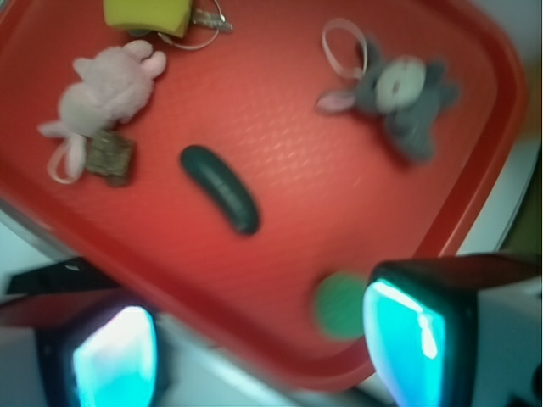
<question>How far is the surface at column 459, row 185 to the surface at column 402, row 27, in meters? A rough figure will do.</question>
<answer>0.13 m</answer>
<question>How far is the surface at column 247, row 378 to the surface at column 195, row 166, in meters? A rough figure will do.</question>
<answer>0.16 m</answer>
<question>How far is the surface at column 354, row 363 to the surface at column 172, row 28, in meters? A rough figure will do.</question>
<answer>0.26 m</answer>
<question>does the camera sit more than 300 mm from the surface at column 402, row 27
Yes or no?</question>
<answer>no</answer>
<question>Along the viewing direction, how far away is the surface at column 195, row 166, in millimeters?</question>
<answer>189 mm</answer>
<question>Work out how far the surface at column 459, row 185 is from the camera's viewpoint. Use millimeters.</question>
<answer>199 mm</answer>
